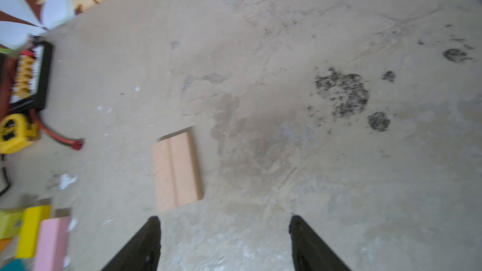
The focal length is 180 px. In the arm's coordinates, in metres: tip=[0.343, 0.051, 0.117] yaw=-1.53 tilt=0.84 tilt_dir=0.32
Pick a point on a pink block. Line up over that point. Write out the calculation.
Pink block: at (53, 233)
Going straight down, the gripper lands at: (251, 208)
Error right in the image ~ -0.256 m
Error up in the image ~ -0.032 m
Image right, in the arm's axes = (cos(yaw), sin(yaw)) = (cos(-1.53), sin(-1.53)) = (0.041, -0.999)
Image up, in the arm's axes = (-sin(yaw), cos(yaw)) = (0.999, 0.041)
Move = error right * image right + error up * image up = -0.256 * (0.041, -0.999) + (-0.032) * (0.999, 0.041) = (-0.042, 0.254) m
Target = tip + move = (0.343, 0.051) + (-0.042, 0.254) = (0.301, 0.305) m
Length of the move = sqrt((-0.042)**2 + 0.254**2) = 0.257 m
Lined up to begin with (within 0.02 m)? 0.257 >= 0.02, so no
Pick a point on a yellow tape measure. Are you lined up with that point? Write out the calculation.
Yellow tape measure: at (16, 132)
Going straight down, the gripper lands at: (251, 208)
Error right in the image ~ -0.369 m
Error up in the image ~ 0.100 m
Image right, in the arm's axes = (cos(yaw), sin(yaw)) = (cos(-1.53), sin(-1.53)) = (0.041, -0.999)
Image up, in the arm's axes = (-sin(yaw), cos(yaw)) = (0.999, 0.041)
Move = error right * image right + error up * image up = -0.369 * (0.041, -0.999) + 0.100 * (0.999, 0.041) = (0.085, 0.373) m
Target = tip + move = (0.343, 0.051) + (0.085, 0.373) = (0.428, 0.424) m
Length of the move = sqrt(0.085**2 + 0.373**2) = 0.383 m
Lined up (within 0.02 m)? 0.383 >= 0.02, so no
